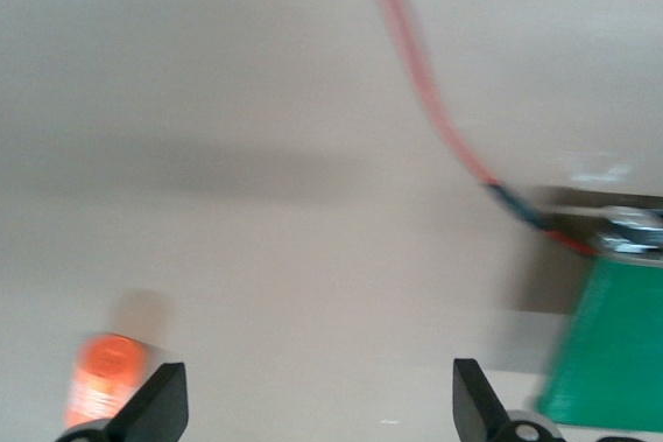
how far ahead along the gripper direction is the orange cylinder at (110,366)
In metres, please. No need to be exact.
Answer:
0.20 m
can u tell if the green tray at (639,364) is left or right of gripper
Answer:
Right
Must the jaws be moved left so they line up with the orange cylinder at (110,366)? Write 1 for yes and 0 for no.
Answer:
1
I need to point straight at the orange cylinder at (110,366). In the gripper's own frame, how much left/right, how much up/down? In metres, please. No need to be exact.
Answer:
Left by 0.19 m, then down by 0.09 m
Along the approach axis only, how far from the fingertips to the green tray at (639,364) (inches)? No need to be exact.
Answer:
6 in
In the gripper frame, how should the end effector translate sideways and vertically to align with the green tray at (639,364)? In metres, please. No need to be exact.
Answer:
Right by 0.21 m, then down by 0.07 m
